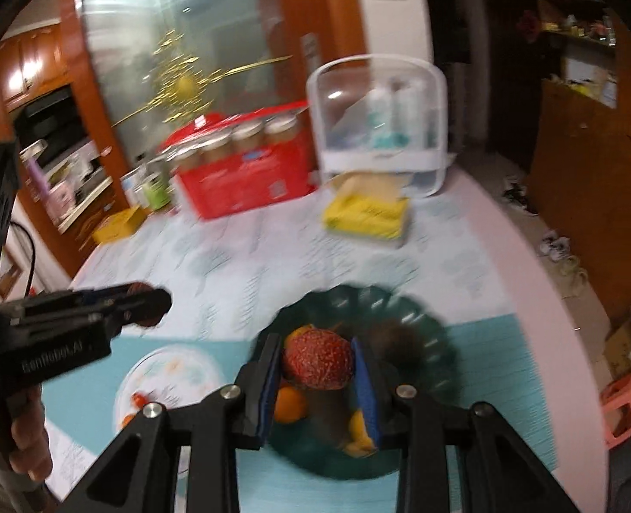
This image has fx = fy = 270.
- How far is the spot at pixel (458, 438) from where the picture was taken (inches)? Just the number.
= 2.2
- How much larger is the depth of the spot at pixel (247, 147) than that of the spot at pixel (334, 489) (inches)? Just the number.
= 12.0
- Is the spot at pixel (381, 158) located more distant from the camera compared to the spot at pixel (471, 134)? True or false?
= False.
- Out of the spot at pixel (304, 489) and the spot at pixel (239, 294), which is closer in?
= spot at pixel (304, 489)
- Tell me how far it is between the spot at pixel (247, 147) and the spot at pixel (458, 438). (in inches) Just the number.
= 21.4
